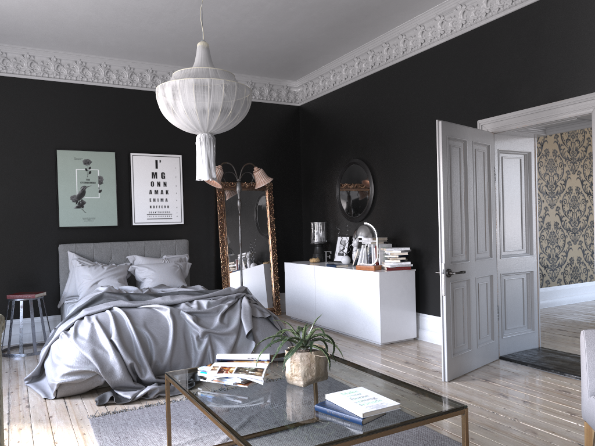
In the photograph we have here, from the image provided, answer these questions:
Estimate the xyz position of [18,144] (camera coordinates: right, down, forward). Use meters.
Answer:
(-3.69, -1.17, 6.82)

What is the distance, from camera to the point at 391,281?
6.15 meters

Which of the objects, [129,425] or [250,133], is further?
[250,133]

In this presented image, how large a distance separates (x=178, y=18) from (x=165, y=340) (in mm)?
3688

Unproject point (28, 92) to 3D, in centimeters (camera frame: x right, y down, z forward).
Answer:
(-359, -189, 688)

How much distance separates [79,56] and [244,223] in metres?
3.37

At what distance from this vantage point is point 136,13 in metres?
5.82

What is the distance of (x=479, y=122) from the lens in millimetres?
5489

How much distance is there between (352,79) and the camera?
24.6ft

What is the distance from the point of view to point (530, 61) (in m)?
4.96

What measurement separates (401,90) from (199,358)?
4118mm

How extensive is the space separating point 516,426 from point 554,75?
3.15 metres

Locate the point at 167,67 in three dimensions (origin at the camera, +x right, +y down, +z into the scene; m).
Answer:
(-1.95, -2.47, 7.69)

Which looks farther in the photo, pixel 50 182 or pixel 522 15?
pixel 50 182

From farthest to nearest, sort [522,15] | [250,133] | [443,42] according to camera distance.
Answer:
[250,133] > [443,42] > [522,15]

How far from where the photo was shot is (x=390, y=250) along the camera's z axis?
6.27 m

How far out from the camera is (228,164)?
8258mm

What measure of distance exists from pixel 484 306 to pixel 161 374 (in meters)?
3.26

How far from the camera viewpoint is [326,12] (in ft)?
19.5

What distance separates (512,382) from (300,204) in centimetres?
504

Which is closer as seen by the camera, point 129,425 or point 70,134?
point 129,425

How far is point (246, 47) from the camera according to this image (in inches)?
276

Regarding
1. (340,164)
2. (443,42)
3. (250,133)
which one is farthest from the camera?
(250,133)
